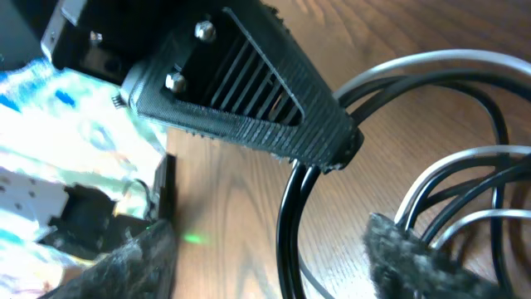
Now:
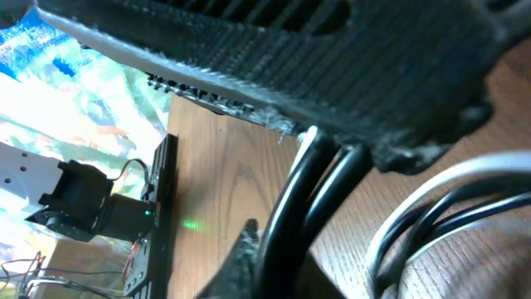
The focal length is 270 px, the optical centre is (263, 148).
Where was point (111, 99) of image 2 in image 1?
[112, 124]
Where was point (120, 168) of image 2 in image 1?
[122, 189]
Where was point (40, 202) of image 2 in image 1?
[49, 224]
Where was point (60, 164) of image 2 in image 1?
[65, 188]
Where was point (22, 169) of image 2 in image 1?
[31, 194]
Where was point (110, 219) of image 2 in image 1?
[115, 237]
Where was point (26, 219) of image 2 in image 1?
[38, 242]
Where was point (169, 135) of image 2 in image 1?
[168, 156]
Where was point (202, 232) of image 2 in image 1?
[201, 242]
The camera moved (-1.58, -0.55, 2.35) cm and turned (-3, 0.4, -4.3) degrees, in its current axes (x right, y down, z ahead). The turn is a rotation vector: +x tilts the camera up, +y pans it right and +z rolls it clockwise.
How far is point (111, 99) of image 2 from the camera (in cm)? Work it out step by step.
Same point in image 1: (112, 124)
Lens distortion: small
Corrected for the turn = (112, 124) rotated by (3, -0.4, 4.3) degrees = (111, 98)
Parallax in y = 98 - 99 = -1 px, too small to triangulate
Depth by eye ≈ 89.4 cm
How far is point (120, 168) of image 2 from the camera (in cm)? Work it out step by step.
Same point in image 1: (122, 189)
Lens distortion: small
Corrected for the turn = (122, 189) rotated by (3, -0.4, 4.3) degrees = (118, 164)
Parallax in y = 164 - 168 = -4 px, too small to triangulate
Depth by eye ≈ 107.3 cm
